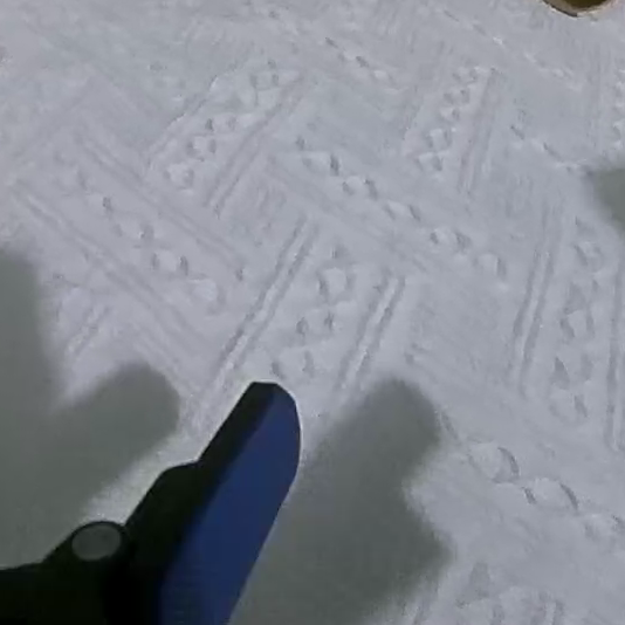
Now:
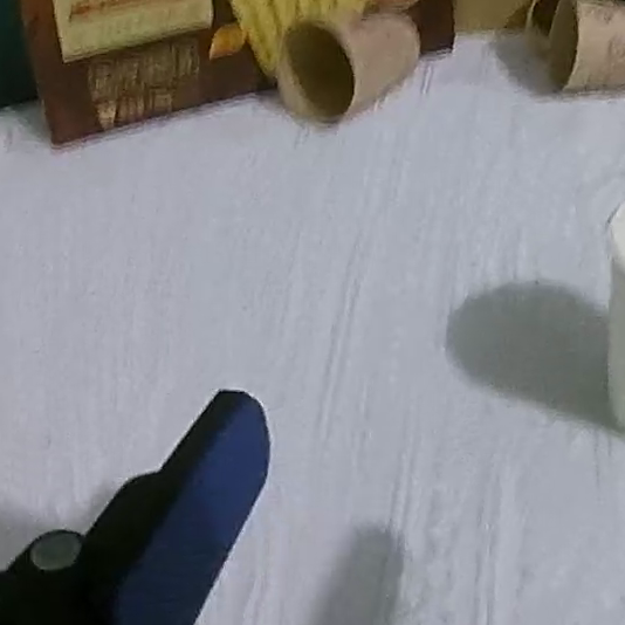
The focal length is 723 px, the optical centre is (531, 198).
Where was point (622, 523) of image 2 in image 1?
out of view
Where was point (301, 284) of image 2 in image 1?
[568, 200]
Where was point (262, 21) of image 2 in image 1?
out of view
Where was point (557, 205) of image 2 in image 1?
out of view
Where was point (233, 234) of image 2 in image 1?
[473, 110]
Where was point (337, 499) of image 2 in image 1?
out of view
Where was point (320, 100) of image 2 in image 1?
out of view
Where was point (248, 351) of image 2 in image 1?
[511, 274]
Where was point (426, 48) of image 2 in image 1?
out of view
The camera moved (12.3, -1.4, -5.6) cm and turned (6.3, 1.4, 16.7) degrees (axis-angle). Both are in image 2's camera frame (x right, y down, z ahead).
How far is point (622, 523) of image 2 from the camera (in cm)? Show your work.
Match in image 1: out of view, so can't triangulate
Depth by eye ~ 23.8 cm
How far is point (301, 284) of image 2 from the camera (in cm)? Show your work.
Match in image 1: (568, 200)
Lens distortion: too large to triangulate
Depth by eye ~ 33.5 cm
